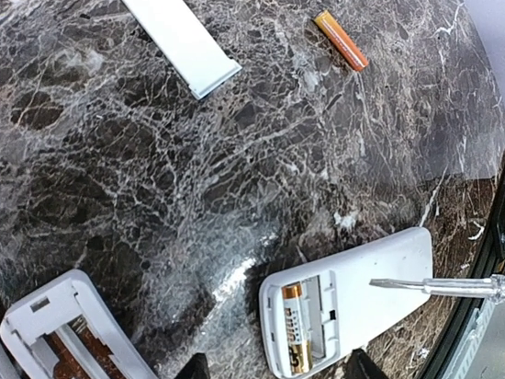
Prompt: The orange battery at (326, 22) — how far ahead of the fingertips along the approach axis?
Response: approx. 4.9 in

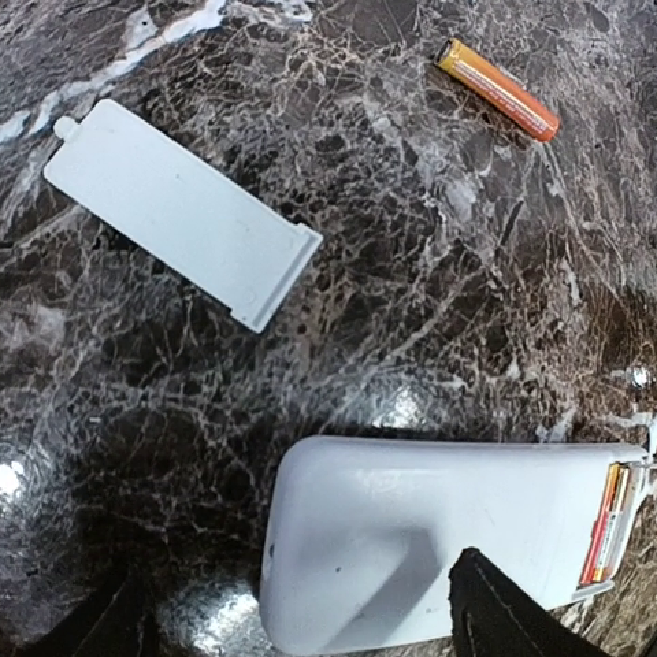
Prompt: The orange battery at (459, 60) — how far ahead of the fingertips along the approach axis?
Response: approx. 2.8 in

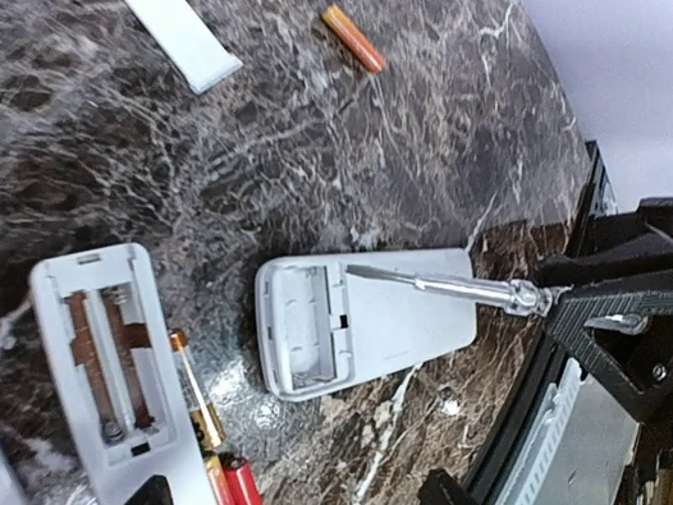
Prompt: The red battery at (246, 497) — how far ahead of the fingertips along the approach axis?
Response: approx. 1.4 in

